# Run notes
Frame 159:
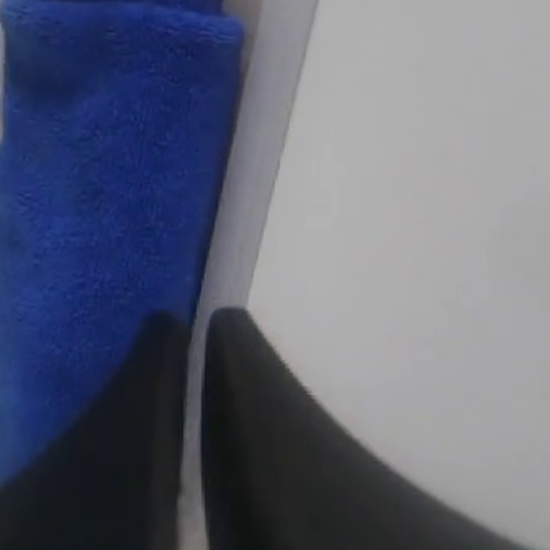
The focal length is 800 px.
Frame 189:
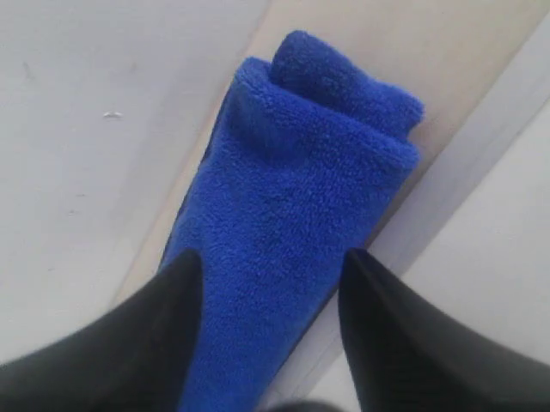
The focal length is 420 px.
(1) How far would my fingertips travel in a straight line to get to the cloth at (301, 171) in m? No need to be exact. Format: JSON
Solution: {"answer_m": 0.04}
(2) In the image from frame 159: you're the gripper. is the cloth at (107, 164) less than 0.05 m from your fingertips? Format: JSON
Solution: {"answer": false}
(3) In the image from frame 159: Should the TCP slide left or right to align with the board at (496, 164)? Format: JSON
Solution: {"answer": "right"}
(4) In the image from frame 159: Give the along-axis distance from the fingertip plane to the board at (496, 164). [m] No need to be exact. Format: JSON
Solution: {"answer_m": 0.06}
